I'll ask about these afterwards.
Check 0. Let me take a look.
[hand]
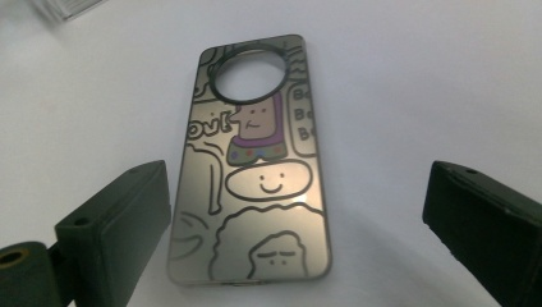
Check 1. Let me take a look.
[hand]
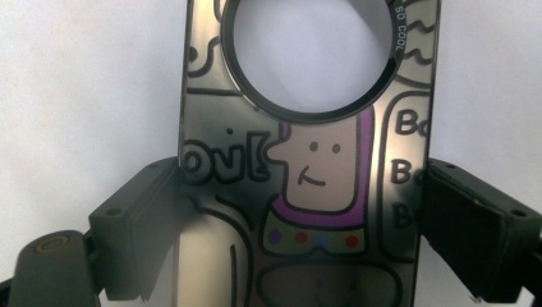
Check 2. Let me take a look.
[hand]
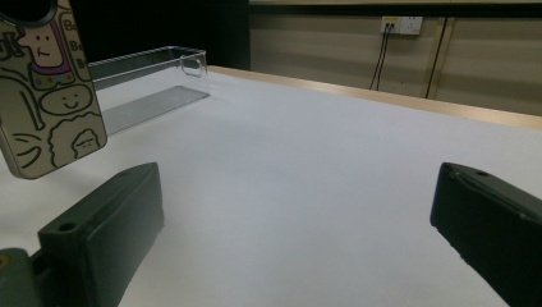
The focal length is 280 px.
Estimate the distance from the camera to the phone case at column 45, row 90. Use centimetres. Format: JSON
{"value_cm": 20.5}

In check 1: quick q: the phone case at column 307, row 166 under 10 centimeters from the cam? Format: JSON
{"value": true}

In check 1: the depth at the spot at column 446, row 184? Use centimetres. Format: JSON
{"value_cm": 7.1}

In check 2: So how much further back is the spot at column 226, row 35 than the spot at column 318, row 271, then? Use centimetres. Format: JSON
{"value_cm": 118.0}

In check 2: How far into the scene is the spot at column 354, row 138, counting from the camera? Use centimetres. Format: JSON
{"value_cm": 32.3}

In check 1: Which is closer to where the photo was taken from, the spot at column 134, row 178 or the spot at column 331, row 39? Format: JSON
{"value": "spot at column 134, row 178"}

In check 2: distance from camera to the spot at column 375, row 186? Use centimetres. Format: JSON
{"value_cm": 24.9}

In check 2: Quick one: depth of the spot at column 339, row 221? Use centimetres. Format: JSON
{"value_cm": 21.5}

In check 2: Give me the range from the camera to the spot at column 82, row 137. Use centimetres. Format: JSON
{"value_cm": 23.3}

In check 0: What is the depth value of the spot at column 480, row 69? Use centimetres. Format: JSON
{"value_cm": 16.8}

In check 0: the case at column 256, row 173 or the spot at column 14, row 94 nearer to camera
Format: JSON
{"value": "case at column 256, row 173"}

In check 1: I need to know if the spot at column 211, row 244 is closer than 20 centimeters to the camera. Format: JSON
{"value": true}

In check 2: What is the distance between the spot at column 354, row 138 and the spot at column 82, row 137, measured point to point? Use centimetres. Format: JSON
{"value_cm": 27.2}

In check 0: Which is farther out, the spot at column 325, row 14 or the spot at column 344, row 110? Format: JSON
{"value": "spot at column 325, row 14"}

